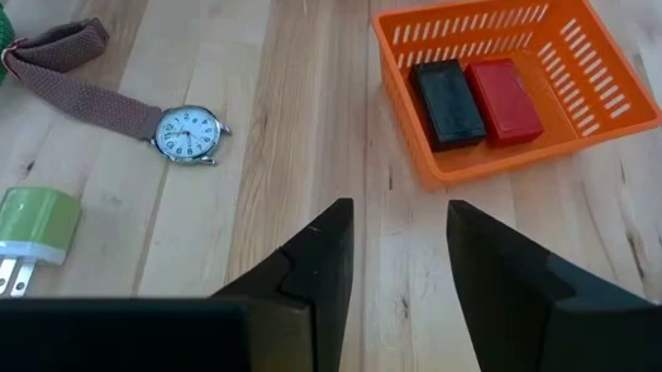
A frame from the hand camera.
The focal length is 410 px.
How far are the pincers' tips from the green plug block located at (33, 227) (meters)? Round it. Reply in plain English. The gap from the gripper tips to the green plug block located at (33, 227) is around 0.20 meters.
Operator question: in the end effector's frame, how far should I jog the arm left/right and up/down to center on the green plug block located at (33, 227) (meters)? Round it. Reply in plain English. The in-plane displacement from the gripper axis to the green plug block located at (33, 227) amounts to 0.17 meters left and 0.05 meters down.
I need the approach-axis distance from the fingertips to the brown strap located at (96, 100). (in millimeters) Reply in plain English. Counting only the direction the gripper points, the brown strap located at (96, 100) is ahead of the jaw tips by 152 millimeters.
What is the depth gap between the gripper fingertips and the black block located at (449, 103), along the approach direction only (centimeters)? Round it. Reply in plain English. Measured along the approach axis, the fingertips are short of the black block located at (449, 103) by 17 centimeters.
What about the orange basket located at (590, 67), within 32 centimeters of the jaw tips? yes
